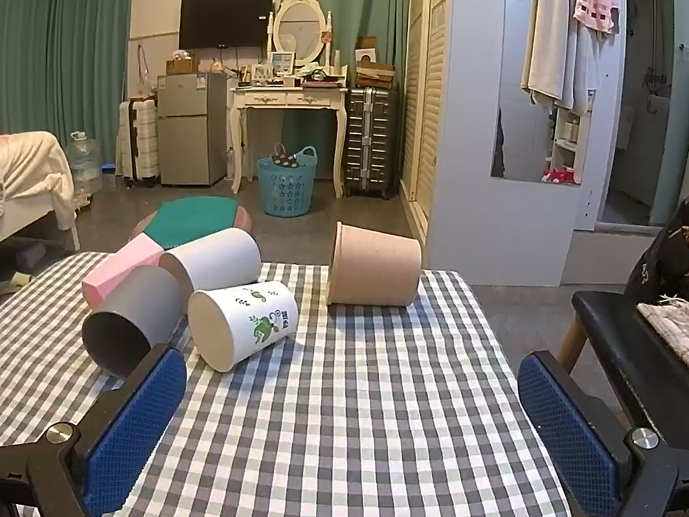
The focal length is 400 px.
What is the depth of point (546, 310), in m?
1.382
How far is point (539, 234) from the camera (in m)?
1.462
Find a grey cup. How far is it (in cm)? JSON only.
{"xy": [131, 321], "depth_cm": 26.8}
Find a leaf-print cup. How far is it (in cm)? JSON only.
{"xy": [245, 324], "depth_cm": 30.2}
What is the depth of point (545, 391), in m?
0.088
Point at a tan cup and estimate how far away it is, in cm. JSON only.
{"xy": [374, 265], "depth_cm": 38.7}
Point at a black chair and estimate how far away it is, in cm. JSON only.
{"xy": [678, 382], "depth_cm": 35.5}
